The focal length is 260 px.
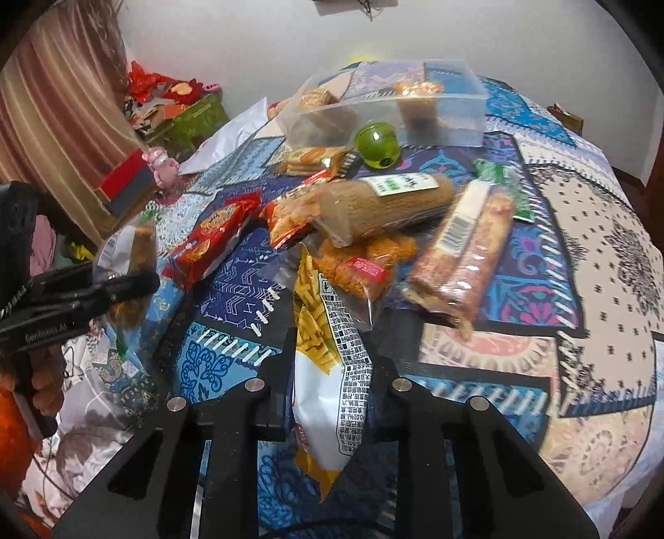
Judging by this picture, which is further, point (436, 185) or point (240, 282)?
point (240, 282)

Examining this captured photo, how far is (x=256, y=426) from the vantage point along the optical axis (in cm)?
6.3

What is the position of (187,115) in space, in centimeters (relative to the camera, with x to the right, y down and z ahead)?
(-82.6, -96.2, 116.4)

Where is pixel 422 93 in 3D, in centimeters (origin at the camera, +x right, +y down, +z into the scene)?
(10.5, -19.4, 21.0)

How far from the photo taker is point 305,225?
0.539ft

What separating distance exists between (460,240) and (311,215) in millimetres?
91

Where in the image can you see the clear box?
[440,112]

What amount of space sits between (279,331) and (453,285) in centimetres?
10.8

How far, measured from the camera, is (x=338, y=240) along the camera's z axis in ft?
0.467

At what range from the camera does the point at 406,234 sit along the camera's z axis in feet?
0.568

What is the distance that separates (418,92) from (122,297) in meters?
0.329

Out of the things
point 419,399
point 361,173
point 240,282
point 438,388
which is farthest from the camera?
point 361,173

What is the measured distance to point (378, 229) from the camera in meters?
0.147

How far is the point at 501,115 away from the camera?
25.5cm

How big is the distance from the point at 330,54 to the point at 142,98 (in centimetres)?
140.1

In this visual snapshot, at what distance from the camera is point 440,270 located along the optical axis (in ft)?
0.412

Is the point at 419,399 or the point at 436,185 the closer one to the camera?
the point at 419,399

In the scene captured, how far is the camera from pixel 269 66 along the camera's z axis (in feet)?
3.735
